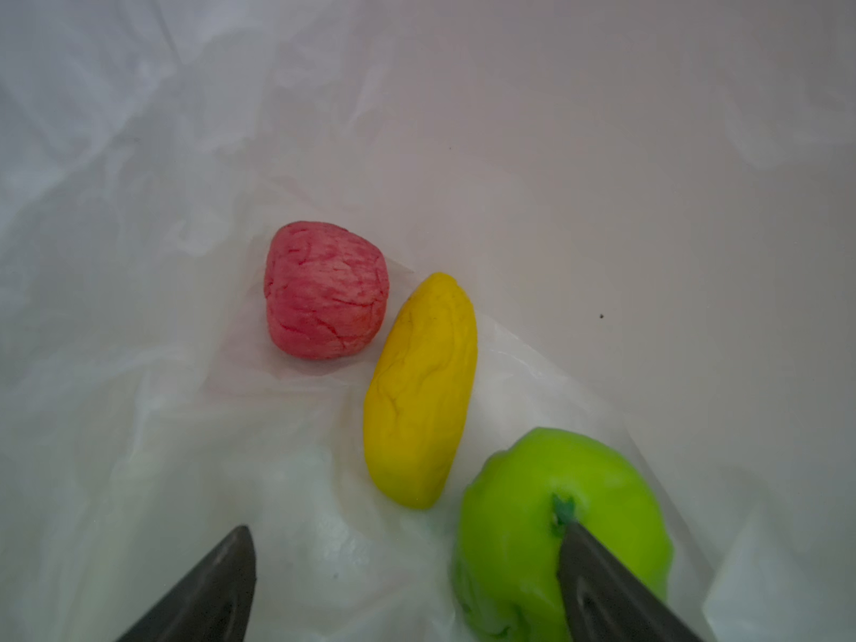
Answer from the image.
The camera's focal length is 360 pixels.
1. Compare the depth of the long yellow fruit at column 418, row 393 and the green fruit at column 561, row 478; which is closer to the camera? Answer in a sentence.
Looking at the long yellow fruit at column 418, row 393 and the green fruit at column 561, row 478, what sits nearer the lens is the green fruit.
